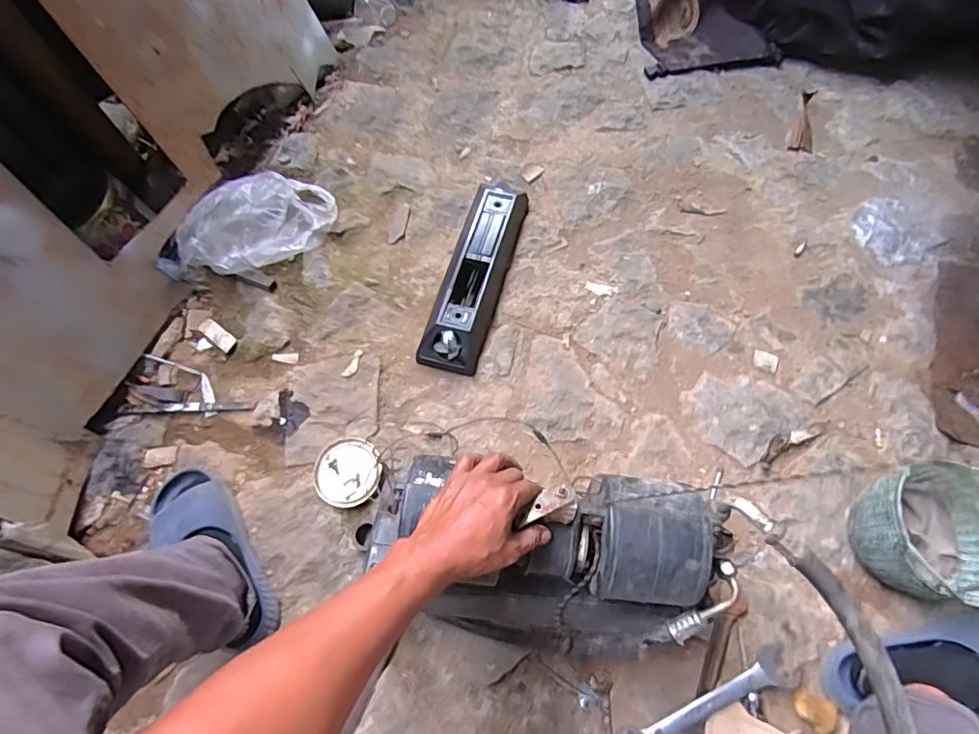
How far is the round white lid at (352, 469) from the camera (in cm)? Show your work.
Endpoints: (347, 438), (347, 509)
Physical span ≈ 11.1 cm
Span in pixels = 509 − 438 = 71 px
Focal length ≈ 540 px
Distance = focal length × physical span / span in pixels = 540 × 11.1 / 71 = 84.4 cm
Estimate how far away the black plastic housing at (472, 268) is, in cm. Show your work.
Endpoints: (505, 184), (443, 370)
Physical span ≈ 35.1 cm
Span in pixels = √((505 − 443)² + (370 − 184)²) = 196 px
Distance = focal length × physical span / span in pixels = 540 × 35.1 / 196 = 96.7 cm
